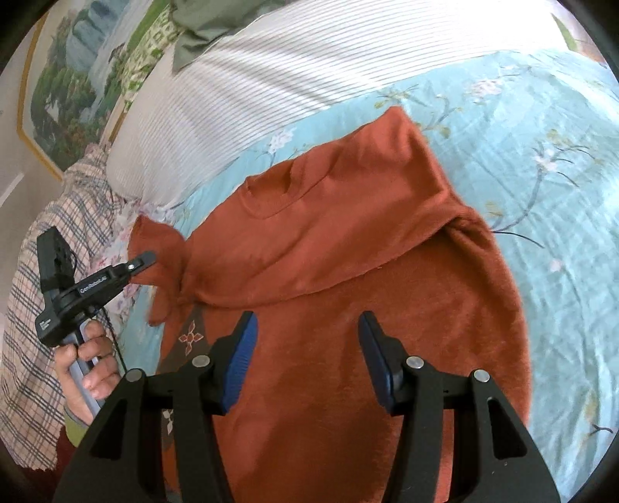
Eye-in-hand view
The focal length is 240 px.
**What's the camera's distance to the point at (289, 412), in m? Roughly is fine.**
0.17 m or so.

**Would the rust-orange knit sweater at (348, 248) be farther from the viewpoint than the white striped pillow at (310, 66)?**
No.

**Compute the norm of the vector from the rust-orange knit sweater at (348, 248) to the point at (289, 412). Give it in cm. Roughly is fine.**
Just about 16 cm.

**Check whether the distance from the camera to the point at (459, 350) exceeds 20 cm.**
No.

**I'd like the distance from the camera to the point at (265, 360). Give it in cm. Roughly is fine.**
The depth is 22 cm.

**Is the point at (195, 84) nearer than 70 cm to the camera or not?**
Yes.

